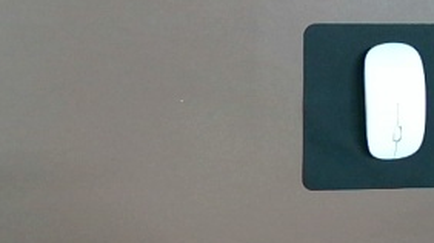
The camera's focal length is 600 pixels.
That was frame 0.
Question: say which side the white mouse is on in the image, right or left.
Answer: right

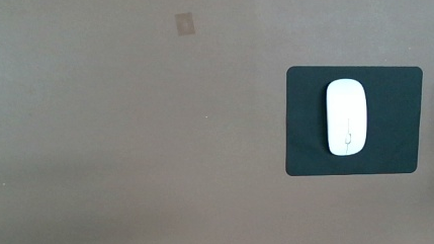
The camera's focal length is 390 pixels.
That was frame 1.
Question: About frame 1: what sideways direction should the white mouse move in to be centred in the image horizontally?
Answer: left

